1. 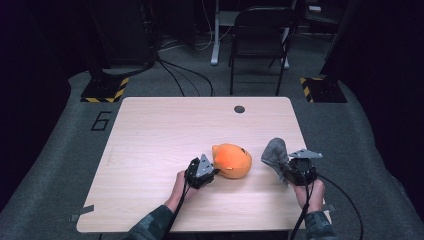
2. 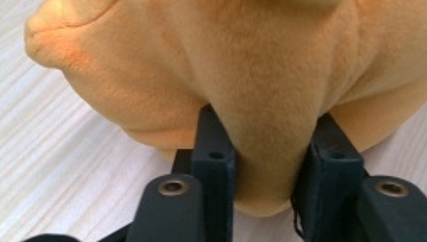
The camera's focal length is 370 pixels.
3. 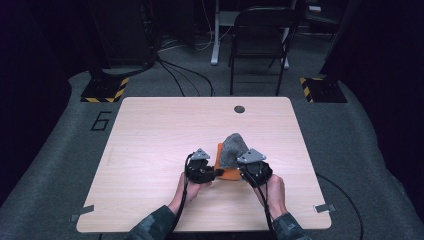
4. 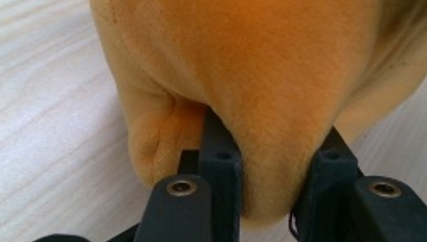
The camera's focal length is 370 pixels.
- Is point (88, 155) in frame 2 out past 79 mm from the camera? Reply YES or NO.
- YES
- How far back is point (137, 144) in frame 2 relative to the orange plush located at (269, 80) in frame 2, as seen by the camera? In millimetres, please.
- 94 mm
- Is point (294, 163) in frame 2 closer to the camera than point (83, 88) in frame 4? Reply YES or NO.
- YES
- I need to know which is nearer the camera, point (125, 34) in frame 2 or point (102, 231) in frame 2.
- Point (125, 34) in frame 2
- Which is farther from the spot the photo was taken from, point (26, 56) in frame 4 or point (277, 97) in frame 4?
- Point (26, 56) in frame 4
